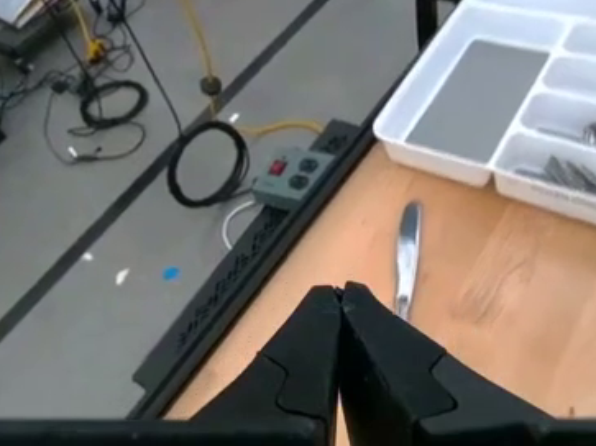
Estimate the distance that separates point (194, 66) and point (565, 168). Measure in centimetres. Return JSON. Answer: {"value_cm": 198}
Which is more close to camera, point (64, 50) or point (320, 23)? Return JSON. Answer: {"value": "point (320, 23)"}
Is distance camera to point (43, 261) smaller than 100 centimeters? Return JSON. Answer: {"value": false}
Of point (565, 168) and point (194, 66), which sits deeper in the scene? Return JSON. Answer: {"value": "point (194, 66)"}
